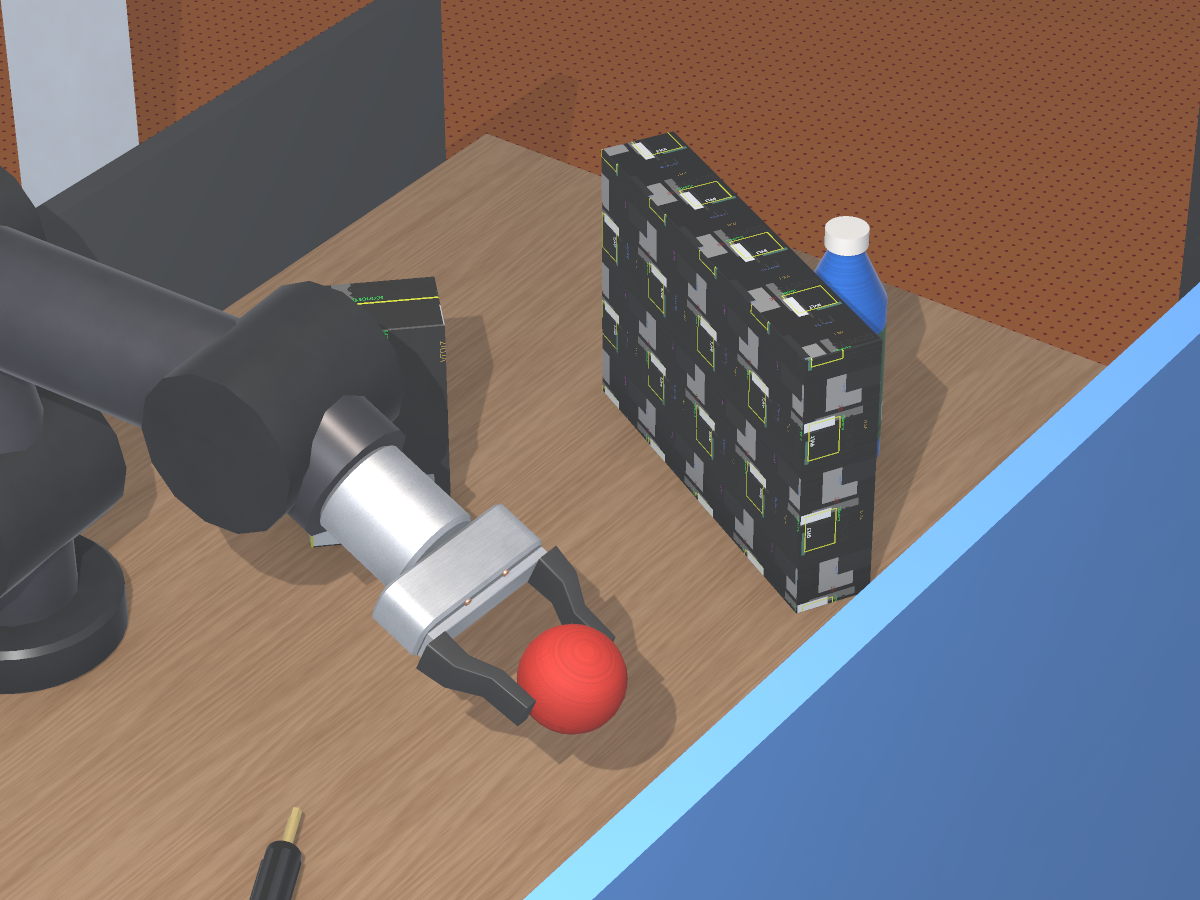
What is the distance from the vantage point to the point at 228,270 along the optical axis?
2.752 meters

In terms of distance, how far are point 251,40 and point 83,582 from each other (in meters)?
2.284

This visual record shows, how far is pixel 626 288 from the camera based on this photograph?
2.493m

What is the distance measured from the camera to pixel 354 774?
2.240 meters

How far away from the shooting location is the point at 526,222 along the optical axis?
109.19 inches

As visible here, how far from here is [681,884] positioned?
133.7cm

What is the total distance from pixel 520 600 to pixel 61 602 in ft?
0.994

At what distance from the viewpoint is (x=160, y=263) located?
2678 mm

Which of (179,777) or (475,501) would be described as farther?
(475,501)

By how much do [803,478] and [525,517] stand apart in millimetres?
239

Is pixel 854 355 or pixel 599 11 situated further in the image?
pixel 599 11

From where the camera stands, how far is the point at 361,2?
462.6cm

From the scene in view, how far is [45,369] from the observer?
7.100 ft

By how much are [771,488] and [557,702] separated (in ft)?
1.129

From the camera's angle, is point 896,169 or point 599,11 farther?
point 599,11

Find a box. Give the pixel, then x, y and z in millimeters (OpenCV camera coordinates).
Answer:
(740, 369), at (92, -53, 2349)

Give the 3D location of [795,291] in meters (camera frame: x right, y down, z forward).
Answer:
(0.127, -0.103, 2.319)

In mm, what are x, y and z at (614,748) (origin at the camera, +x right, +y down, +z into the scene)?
(9, 188, 2260)
